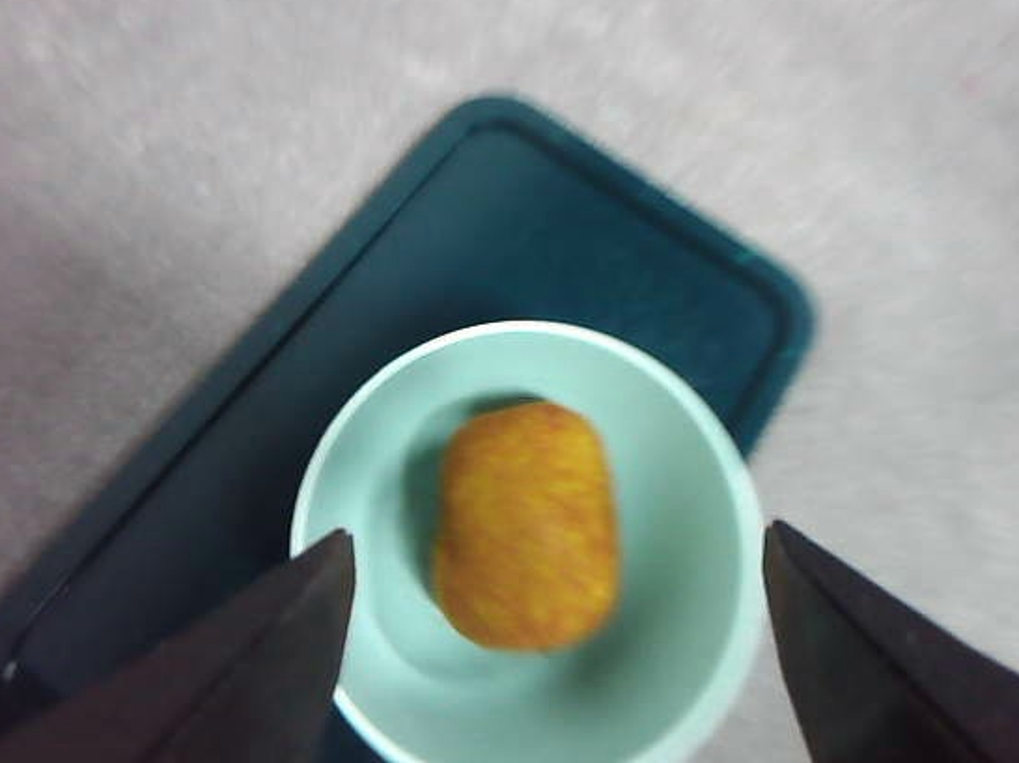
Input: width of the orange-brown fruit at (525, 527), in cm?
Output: The orange-brown fruit at (525, 527): about 5.2 cm.
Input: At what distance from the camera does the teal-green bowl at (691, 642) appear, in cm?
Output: About 23.1 cm from the camera.
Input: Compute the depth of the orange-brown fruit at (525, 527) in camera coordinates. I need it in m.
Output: 0.231 m from the camera.
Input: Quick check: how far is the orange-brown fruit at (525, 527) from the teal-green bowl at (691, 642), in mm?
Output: About 55 mm, straight-line.
